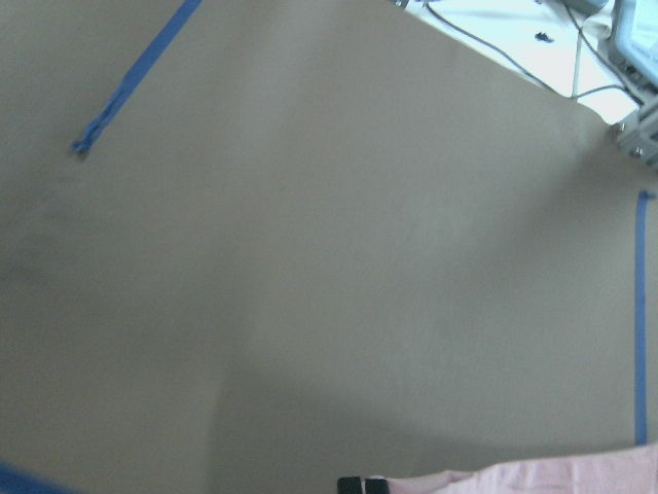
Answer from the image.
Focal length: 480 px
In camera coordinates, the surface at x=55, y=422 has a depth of 8.6 inches.
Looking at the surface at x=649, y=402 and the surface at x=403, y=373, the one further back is the surface at x=649, y=402.
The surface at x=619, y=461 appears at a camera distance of 11.9 inches.
